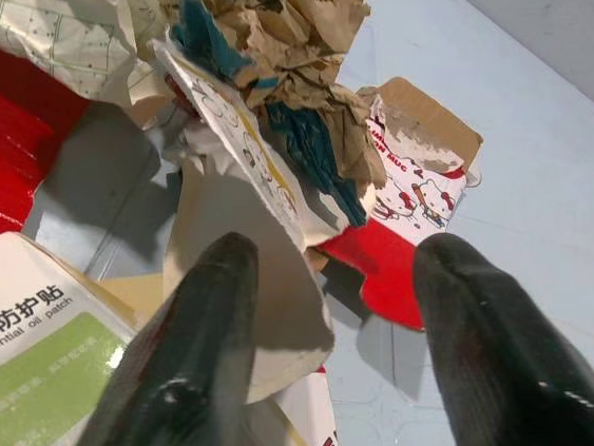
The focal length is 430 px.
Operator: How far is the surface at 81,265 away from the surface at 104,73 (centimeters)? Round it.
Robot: Roughly 6 cm.
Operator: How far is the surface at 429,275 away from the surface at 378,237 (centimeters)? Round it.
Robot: Roughly 8 cm.
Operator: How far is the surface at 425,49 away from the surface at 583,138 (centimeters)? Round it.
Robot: Roughly 19 cm.
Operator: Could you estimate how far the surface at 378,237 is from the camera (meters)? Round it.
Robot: Roughly 0.17 m.
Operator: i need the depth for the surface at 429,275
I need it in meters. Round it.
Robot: Roughly 0.09 m.
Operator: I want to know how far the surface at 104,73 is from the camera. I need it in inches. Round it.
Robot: Roughly 5 in.
